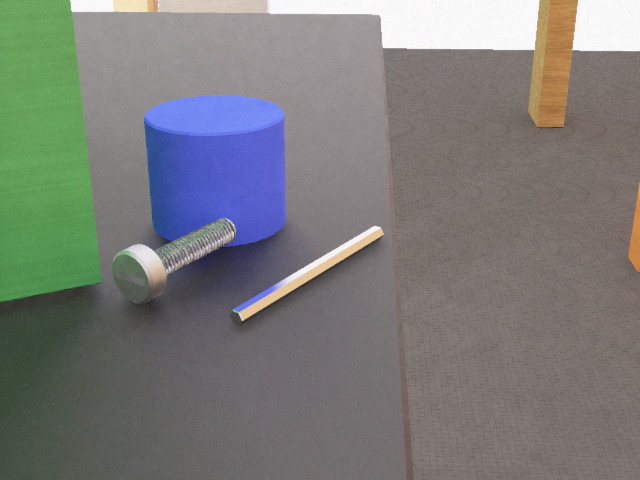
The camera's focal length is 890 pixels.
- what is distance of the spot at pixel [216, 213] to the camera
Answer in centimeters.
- The range from the camera to the spot at pixel [216, 213] is 33.2 cm.
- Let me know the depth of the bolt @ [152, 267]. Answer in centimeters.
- The camera is separated from the bolt @ [152, 267] by 28.9 cm.
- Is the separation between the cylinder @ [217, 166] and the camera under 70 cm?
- yes
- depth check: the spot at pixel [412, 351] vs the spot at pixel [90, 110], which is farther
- Between the spot at pixel [412, 351] and the spot at pixel [90, 110], the object deeper in the scene is the spot at pixel [412, 351].
